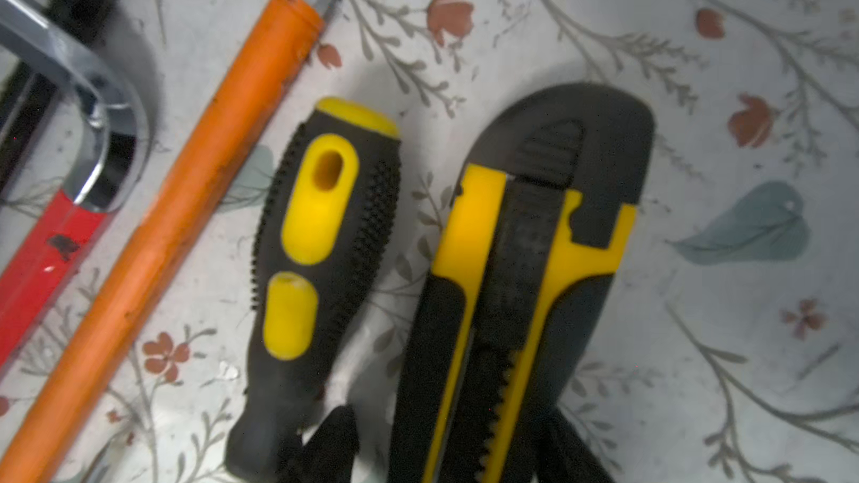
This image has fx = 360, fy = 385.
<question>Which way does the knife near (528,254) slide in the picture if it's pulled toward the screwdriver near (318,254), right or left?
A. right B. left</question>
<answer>B. left</answer>
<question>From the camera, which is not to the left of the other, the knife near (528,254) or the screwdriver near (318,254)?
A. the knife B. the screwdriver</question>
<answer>A. the knife</answer>
